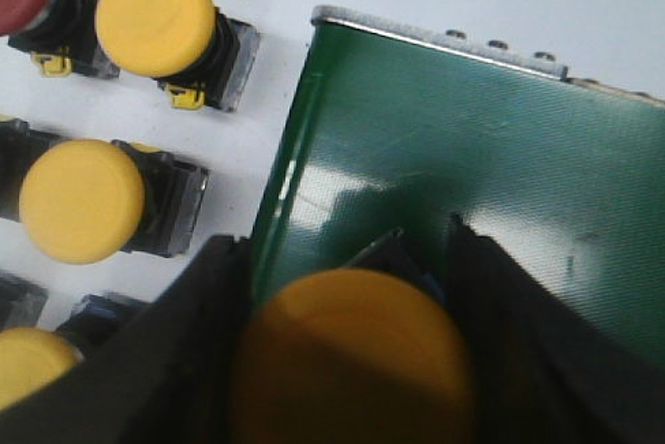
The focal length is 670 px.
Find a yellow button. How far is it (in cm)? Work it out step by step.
Position in the image: (82, 191)
Edge pixels: (37, 245), (126, 156)
Apparent size = sqrt((126 - 37)^2 + (245 - 156)^2) = 126 px
Actual size ≈ 3.7 cm
Depth = focal length * actual size / apparent size = 670 * 3.7 / 126 = 19.7 cm
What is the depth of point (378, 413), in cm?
9.5
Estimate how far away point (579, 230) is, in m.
0.194
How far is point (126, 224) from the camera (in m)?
0.204
